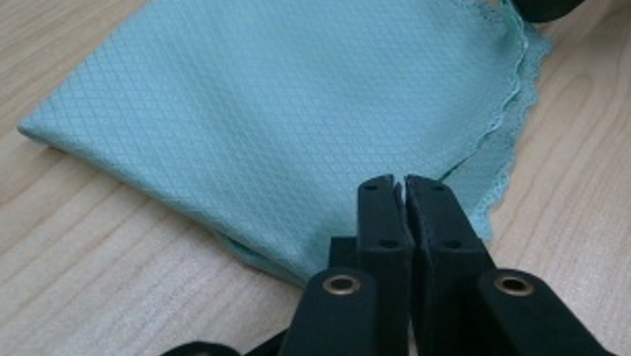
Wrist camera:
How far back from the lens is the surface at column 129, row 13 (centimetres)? 16.5cm, roughly.
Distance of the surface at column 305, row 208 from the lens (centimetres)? 10.2cm or so.
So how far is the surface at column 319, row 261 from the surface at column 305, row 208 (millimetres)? I get 13mm.
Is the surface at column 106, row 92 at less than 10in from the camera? Yep
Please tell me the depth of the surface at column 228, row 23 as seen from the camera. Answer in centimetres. That's 14.7cm.
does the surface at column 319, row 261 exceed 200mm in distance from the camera Nope
